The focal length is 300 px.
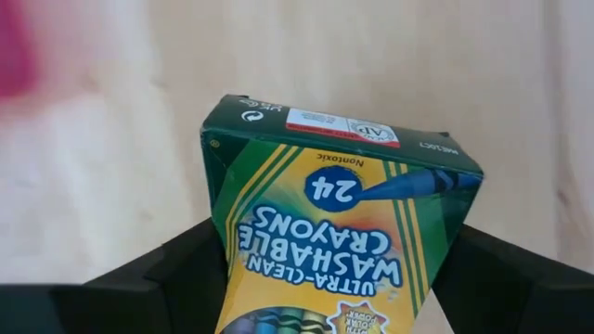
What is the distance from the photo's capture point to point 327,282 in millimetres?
90

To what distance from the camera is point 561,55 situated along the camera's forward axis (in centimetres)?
12.1

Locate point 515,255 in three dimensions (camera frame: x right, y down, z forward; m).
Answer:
(0.050, 0.020, 0.069)

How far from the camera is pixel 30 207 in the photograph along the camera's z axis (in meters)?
0.214

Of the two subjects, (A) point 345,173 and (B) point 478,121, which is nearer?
(A) point 345,173

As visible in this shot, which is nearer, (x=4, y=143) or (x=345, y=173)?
(x=345, y=173)

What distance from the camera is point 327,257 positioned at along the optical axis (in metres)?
0.086

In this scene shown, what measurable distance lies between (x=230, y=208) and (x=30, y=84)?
199 mm

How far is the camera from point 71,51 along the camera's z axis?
0.586ft

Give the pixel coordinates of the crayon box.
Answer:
(339,236)

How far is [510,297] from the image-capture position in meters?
0.063

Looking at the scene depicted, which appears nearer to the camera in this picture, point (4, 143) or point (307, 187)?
point (307, 187)

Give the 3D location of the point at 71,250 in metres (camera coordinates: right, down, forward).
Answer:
(-0.163, 0.057, 0.212)

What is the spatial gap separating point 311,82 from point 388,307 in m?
0.105

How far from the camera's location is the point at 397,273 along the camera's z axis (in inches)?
3.39

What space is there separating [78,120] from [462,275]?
221mm

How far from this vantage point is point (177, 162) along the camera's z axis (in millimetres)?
176

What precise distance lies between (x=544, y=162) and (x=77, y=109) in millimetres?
255
